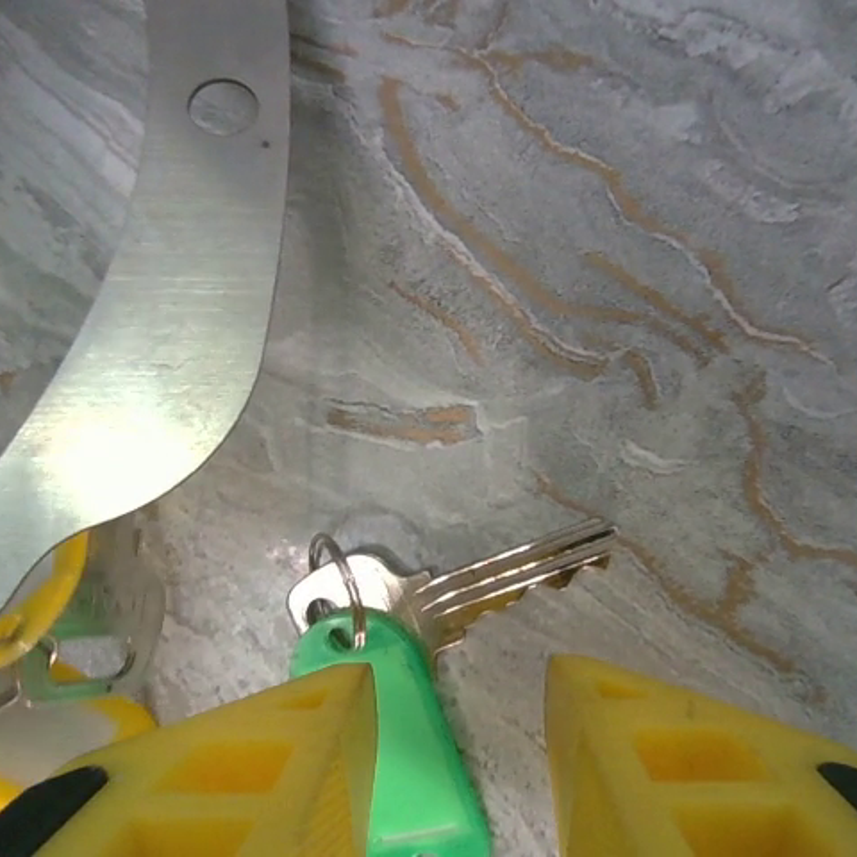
In the wrist view, how should the gripper be shifted to sit in line with the green key tag at (388,732), in centimeters?
1.1 centimeters left and 1.5 centimeters down
What is the depth gap between the gripper fingertips and the green key tag at (388,732), along the approach direction only, in centimeters?
~0.7 centimeters
